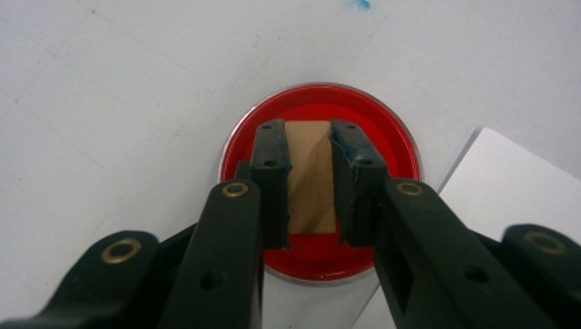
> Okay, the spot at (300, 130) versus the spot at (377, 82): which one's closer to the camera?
The spot at (300, 130)
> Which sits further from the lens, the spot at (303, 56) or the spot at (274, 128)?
The spot at (303, 56)
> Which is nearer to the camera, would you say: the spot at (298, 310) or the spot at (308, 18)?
The spot at (298, 310)
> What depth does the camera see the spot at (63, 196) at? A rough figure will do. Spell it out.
Five inches
